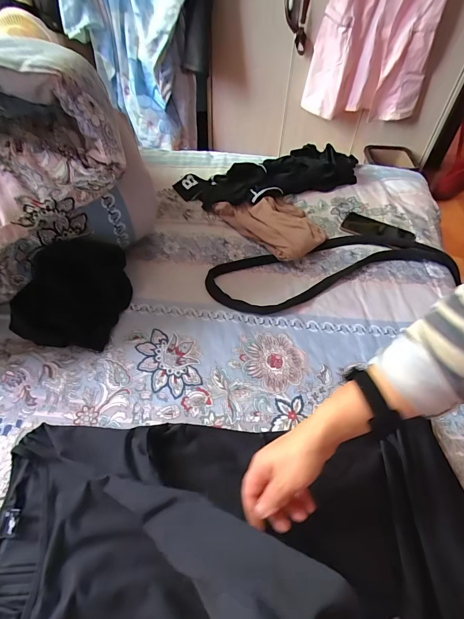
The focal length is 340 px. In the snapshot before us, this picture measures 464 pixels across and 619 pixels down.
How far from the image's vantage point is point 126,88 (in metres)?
1.518

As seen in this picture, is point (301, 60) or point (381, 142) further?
point (381, 142)

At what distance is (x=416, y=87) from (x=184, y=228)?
128.8cm

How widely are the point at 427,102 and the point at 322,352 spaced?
1449 millimetres

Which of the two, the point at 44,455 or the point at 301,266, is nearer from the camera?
the point at 44,455

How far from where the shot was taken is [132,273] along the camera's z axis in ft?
2.312

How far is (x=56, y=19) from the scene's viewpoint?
1.335m

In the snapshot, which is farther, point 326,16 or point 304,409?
point 326,16

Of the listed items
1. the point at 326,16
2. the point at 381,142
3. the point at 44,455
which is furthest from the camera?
the point at 381,142

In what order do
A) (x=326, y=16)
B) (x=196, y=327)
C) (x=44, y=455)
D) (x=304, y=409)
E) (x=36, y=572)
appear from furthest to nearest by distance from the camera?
(x=326, y=16) → (x=196, y=327) → (x=304, y=409) → (x=44, y=455) → (x=36, y=572)

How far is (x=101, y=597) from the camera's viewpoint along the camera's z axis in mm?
376

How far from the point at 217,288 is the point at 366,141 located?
1.336 m

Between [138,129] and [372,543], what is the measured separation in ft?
5.780

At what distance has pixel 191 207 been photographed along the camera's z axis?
850 mm

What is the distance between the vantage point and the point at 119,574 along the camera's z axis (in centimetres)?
39.4

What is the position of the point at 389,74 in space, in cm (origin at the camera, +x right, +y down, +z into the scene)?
(63.0, -93.9, 135.5)

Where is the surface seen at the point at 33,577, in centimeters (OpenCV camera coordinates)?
(-23.4, 31.6, 40.0)

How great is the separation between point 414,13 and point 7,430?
1.711 m

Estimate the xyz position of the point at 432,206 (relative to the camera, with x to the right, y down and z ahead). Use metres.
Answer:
(0.516, -0.266, 0.872)

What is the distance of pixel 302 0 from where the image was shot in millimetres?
1186

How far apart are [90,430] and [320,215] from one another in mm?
701

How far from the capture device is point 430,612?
377 mm

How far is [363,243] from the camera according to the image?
0.793 m
